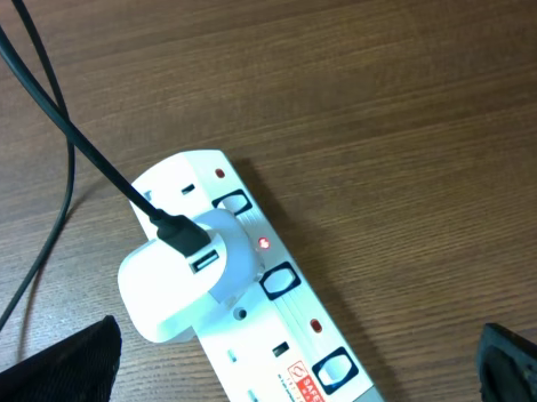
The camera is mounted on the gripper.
Q1. hand lined up w/ the white plug adapter located at (179, 290) to within 3 centimeters? Yes or no?
A1. No.

Q2. The white plug adapter located at (179, 290) is how far from the camera (centimetres)?
A2. Approx. 17.4 centimeters.

